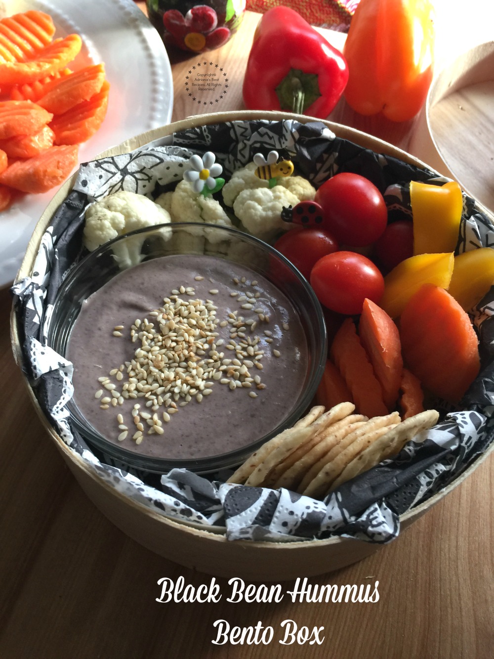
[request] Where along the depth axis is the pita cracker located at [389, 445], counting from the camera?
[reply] 31.7 centimetres
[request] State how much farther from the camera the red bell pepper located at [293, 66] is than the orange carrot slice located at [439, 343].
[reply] 10.4 centimetres
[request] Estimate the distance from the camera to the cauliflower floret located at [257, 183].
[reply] 40.2 centimetres
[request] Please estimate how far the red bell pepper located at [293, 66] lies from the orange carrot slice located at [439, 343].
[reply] 18.8 centimetres
